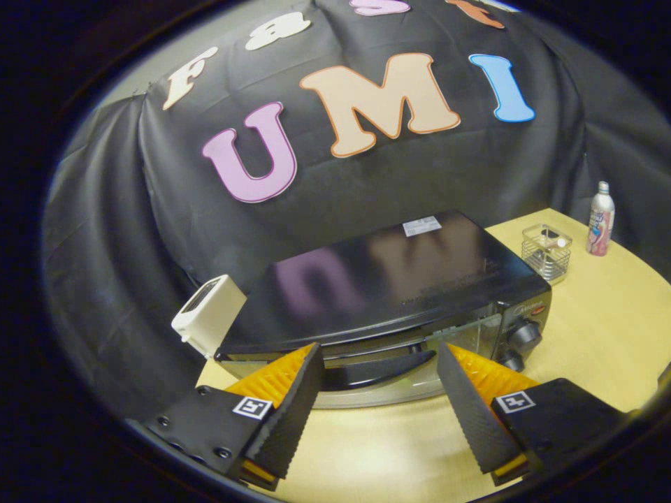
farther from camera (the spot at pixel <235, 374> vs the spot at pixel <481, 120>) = spot at pixel <481, 120>
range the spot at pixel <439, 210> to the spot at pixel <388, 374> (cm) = 56.7
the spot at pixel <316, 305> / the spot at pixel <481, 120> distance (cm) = 65.7
